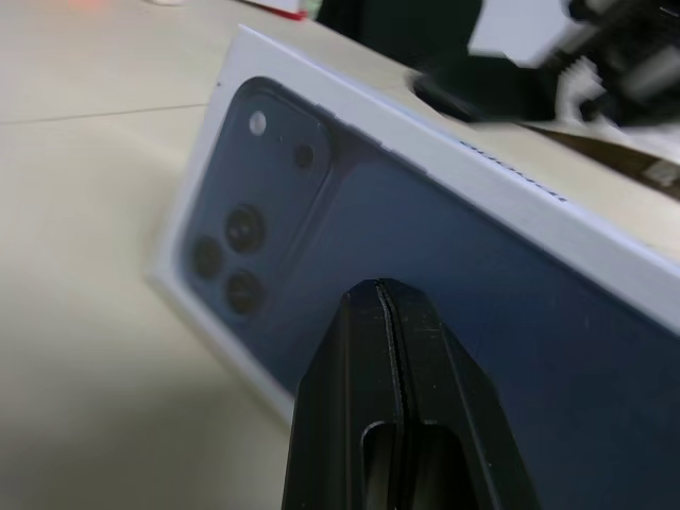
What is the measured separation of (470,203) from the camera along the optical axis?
93mm

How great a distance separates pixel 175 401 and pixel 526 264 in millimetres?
101

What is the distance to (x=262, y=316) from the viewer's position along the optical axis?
118 millimetres

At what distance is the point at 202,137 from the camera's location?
12.8 centimetres

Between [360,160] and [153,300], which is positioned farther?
[153,300]

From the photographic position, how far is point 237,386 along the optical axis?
128mm

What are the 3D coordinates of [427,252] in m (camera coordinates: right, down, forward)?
(0.020, -0.001, 0.097)

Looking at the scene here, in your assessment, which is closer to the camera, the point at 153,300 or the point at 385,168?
the point at 385,168

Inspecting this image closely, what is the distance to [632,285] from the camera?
80 mm

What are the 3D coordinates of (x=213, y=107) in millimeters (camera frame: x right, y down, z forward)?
(-38, -45, 125)

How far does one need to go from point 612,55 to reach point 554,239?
0.325ft

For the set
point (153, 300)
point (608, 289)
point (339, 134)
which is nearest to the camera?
point (608, 289)

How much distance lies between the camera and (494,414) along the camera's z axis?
0.061m

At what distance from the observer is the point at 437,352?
0.225 ft

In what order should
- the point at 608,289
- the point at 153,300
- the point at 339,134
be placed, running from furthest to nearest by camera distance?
the point at 153,300 → the point at 339,134 → the point at 608,289

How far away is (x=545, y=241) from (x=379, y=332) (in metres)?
0.042

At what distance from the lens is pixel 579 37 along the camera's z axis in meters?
0.139

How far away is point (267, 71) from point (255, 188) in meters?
0.033

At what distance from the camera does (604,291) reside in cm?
8.2

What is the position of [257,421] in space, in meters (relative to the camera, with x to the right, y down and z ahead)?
(-0.024, 0.048, 0.121)

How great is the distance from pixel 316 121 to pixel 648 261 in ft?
0.269

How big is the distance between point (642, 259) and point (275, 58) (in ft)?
0.334
